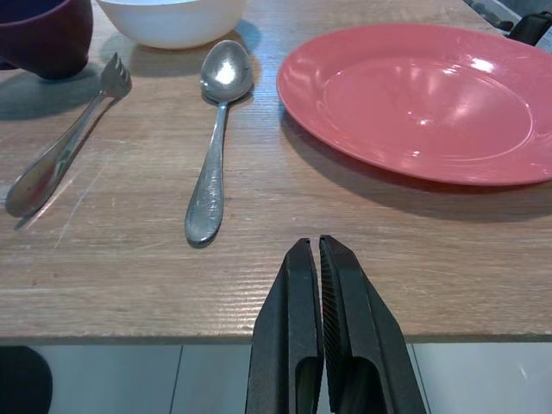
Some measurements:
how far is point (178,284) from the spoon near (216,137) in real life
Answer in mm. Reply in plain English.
About 104 millimetres, straight-line.

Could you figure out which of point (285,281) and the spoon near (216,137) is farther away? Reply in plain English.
It's the spoon near (216,137).

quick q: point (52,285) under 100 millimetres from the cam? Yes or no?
no

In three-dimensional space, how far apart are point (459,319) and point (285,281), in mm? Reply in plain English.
roughly 99 millimetres

